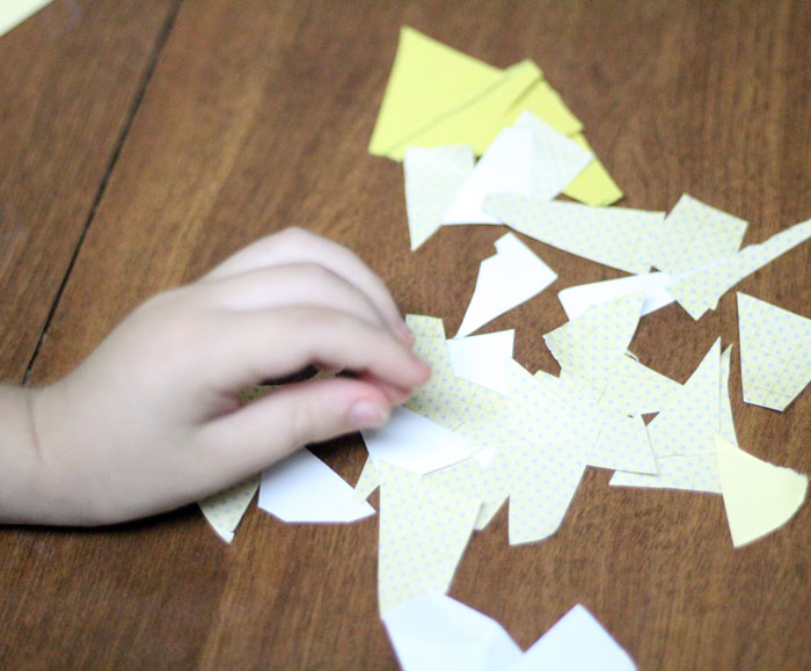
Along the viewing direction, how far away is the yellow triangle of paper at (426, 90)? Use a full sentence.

The yellow triangle of paper at (426, 90) appears at a camera distance of 356 millimeters.

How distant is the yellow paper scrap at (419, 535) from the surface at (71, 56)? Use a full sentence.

The real-world distance between the surface at (71, 56) and the yellow paper scrap at (419, 535) is approximately 182 millimeters.

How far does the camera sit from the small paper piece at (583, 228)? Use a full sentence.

The camera's distance to the small paper piece at (583, 228) comes out to 328 millimeters.

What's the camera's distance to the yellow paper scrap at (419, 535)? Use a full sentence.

The z-distance from the camera to the yellow paper scrap at (419, 535) is 288 millimeters.

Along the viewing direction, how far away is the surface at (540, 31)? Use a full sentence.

The camera's distance to the surface at (540, 31) comes out to 361 millimeters.

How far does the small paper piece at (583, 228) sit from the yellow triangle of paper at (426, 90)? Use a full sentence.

Measured in 3D, the distance from the yellow triangle of paper at (426, 90) to the small paper piece at (583, 228) is 67 millimeters.

